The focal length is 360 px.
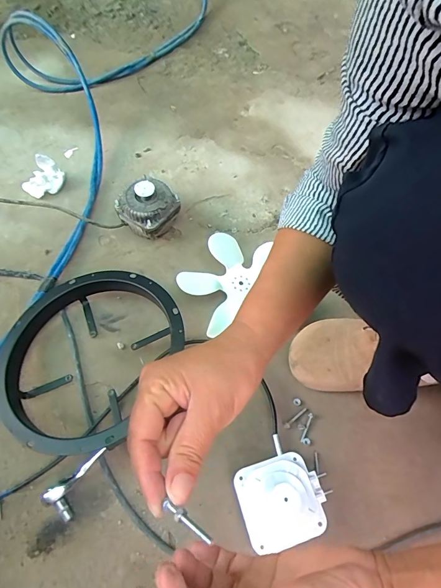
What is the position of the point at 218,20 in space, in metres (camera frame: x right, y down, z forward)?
(-0.004, -0.682, 0.900)

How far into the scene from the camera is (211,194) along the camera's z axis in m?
0.655

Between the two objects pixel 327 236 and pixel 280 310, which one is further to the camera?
pixel 327 236

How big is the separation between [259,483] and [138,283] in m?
0.292

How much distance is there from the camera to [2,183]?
64.4 centimetres

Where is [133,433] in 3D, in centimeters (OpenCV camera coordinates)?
(-5.5, 8.8, 22.8)

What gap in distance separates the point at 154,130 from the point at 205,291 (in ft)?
1.218

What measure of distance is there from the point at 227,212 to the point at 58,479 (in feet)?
1.530

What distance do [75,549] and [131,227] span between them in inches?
16.85

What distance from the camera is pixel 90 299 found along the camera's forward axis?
0.536 metres

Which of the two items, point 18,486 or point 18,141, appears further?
point 18,141

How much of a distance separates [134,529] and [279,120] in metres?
0.720

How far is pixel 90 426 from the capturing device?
17.81 inches

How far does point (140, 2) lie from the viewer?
0.921 m

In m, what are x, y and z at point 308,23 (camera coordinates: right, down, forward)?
(0.221, -0.681, 0.910)

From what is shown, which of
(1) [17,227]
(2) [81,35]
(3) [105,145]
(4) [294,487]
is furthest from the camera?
(2) [81,35]

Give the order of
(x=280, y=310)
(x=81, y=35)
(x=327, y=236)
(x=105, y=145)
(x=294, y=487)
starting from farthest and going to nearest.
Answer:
(x=81, y=35), (x=105, y=145), (x=294, y=487), (x=327, y=236), (x=280, y=310)

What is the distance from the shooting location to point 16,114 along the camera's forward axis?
0.704 metres

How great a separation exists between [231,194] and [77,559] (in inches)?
22.26

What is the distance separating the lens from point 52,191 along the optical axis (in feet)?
2.065

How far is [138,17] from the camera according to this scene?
908 mm

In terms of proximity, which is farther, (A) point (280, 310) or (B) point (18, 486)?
(B) point (18, 486)

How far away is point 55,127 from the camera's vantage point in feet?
2.301
